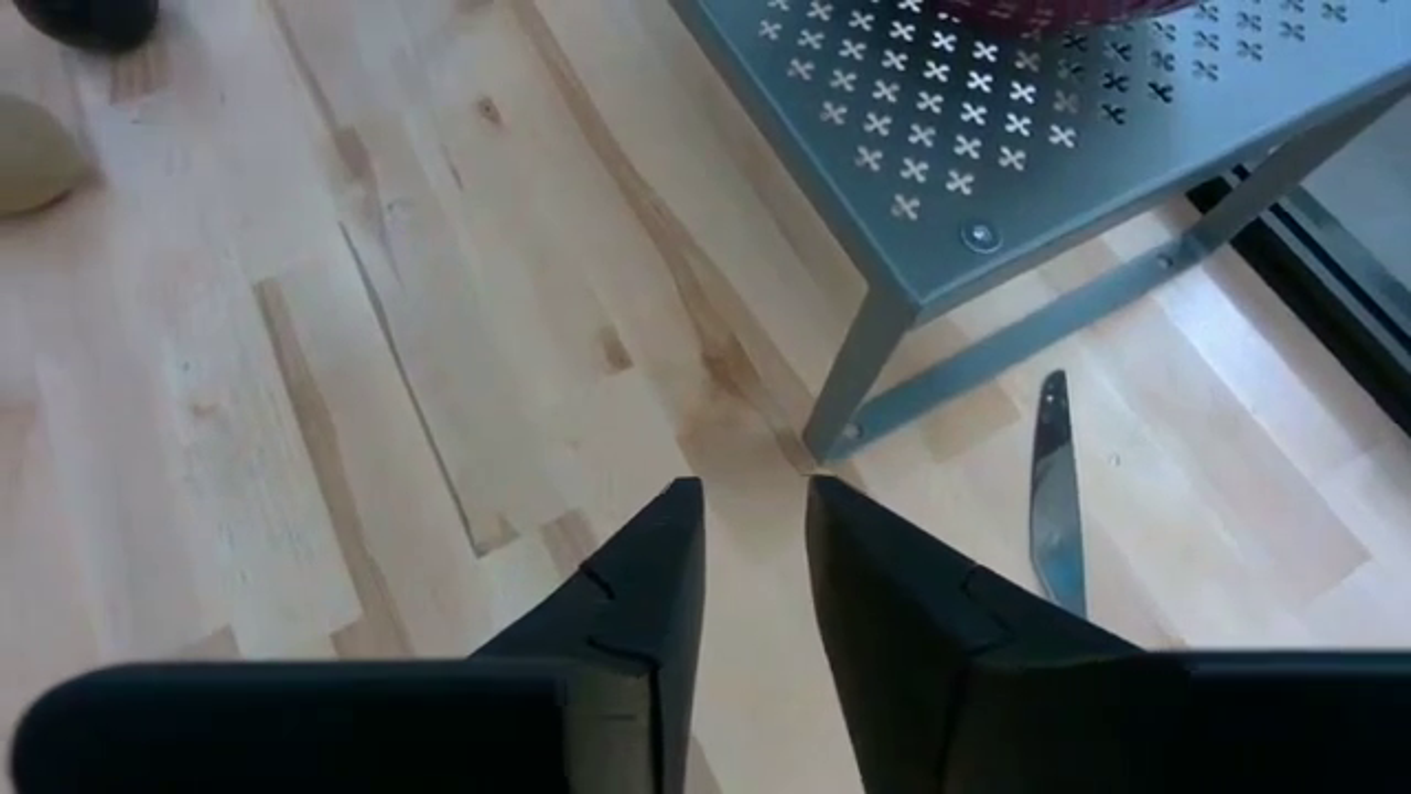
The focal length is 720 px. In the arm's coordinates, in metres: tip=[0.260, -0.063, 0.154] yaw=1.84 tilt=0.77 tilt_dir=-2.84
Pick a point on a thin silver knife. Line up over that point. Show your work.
Thin silver knife: pixel (1054, 526)
Spot straight below the gripper: (742, 626)
Gap right in the image ≈ 0.122 m
Gap up in the image ≈ 0.038 m
Image right, in the arm's axes = (cos(yaw), sin(yaw)) = (cos(1.84), sin(1.84)) = (-0.266, 0.964)
Image up, in the arm's axes = (-sin(yaw), cos(yaw)) = (-0.964, -0.266)
Move = gap right × image right + gap up × image up = 0.122 × (-0.266, 0.964) + 0.038 × (-0.964, -0.266) = (-0.069, 0.107) m
New position = tip + move = (0.260, -0.063) + (-0.069, 0.107) = (0.191, 0.044) m
Distance to move = √((-0.069)² + 0.107²) = 0.127 m
Lined up before moving (within 0.02 m)? 0.127 ≥ 0.02, so no
